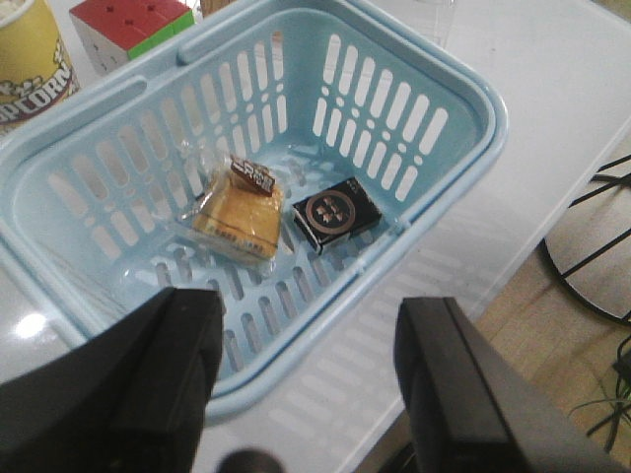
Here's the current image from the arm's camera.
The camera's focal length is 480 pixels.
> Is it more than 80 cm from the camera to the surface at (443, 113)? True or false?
false
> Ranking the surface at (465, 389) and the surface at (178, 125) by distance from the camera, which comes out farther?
surface at (178, 125)
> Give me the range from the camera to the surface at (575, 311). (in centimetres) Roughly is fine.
131
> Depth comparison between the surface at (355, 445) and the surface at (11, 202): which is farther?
surface at (355, 445)
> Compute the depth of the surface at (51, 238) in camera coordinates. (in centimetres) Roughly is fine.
33
